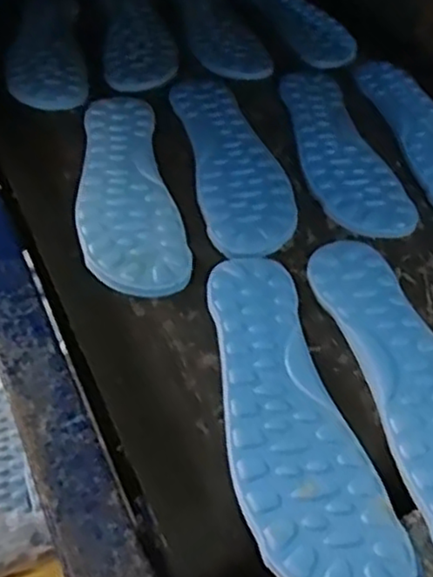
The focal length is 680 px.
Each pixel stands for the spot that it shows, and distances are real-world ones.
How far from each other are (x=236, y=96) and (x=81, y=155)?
7.74 inches

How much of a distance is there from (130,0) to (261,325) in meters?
0.56

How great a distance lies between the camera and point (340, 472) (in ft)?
1.37

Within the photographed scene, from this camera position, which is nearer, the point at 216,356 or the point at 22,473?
the point at 216,356

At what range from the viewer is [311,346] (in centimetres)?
49.2

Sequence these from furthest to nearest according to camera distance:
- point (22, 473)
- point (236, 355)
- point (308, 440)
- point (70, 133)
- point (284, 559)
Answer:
1. point (22, 473)
2. point (70, 133)
3. point (236, 355)
4. point (308, 440)
5. point (284, 559)

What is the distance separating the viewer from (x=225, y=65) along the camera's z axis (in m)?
0.79

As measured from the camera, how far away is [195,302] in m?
0.52

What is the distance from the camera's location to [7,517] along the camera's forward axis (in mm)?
725

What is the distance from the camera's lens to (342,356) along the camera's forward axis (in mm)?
494

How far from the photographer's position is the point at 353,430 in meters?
0.44

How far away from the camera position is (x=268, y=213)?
586 millimetres

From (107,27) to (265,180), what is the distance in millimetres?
357

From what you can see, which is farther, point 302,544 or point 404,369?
point 404,369

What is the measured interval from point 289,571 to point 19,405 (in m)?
0.20

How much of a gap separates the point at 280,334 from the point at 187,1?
569 mm

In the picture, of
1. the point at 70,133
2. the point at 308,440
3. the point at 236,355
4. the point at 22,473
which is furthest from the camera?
the point at 22,473

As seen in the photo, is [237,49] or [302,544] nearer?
[302,544]

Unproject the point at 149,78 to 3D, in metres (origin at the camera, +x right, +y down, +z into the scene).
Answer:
(-0.074, -0.231, 0.743)

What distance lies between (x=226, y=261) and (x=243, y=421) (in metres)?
0.14

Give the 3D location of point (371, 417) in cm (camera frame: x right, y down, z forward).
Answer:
(10.3, 8.5, 45.4)

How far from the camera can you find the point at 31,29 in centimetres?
80.8

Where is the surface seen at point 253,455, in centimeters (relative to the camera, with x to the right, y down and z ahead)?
(2.3, 10.2, 42.5)
